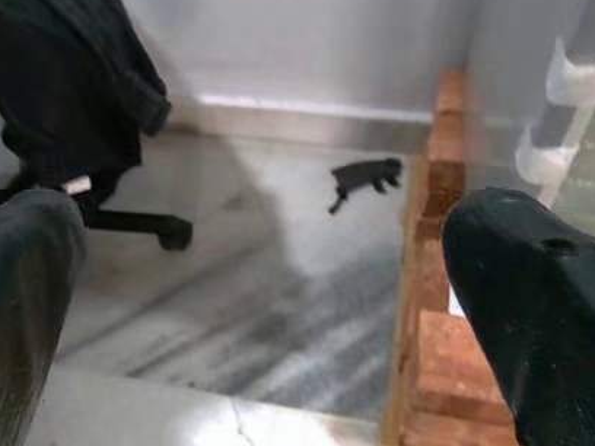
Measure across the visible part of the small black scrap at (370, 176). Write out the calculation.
Physical size ≈ 12.5 cm
Endpoints: (336, 190), (401, 164)
Size in pixels = √((401 − 336)² + (190 − 164)²) = 70 px
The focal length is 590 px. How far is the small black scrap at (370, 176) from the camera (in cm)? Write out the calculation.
Distance = focal length × physical size ÷ size in pixels = 590 × 12.5 ÷ 70 = 105.4 cm
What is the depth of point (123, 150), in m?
0.626
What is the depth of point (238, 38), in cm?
94.5
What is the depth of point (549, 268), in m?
0.072
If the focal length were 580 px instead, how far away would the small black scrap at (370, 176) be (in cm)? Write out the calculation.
Distance = focal length × physical size ÷ size in pixels = 580 × 12.5 ÷ 70 = 103.6 cm
